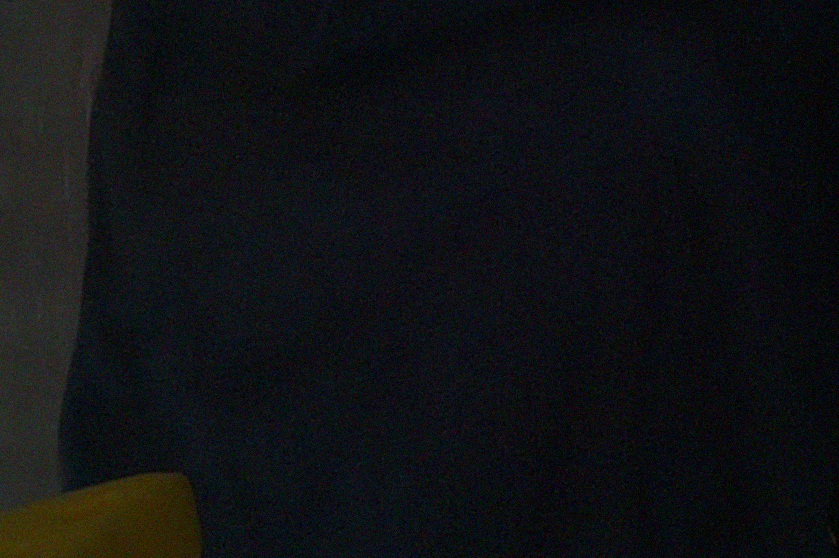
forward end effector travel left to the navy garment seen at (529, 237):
7.4 cm
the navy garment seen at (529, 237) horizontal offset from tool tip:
right by 0.4 cm
